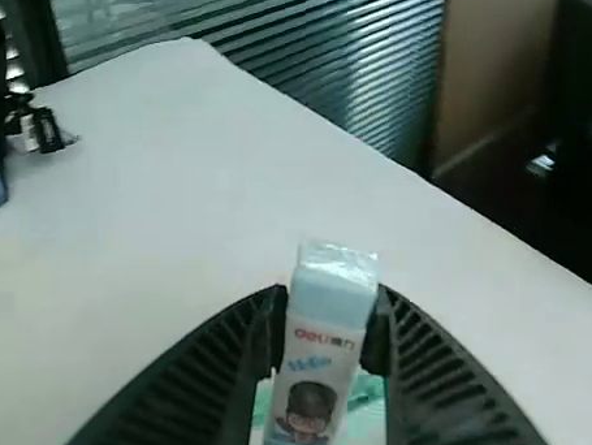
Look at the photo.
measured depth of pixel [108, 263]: 487 mm
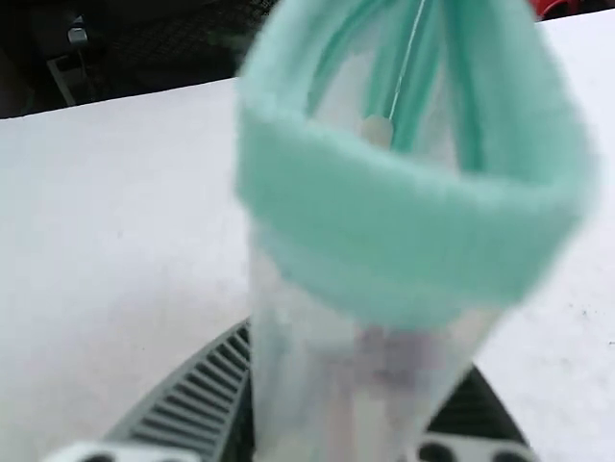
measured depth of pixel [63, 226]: 329 mm
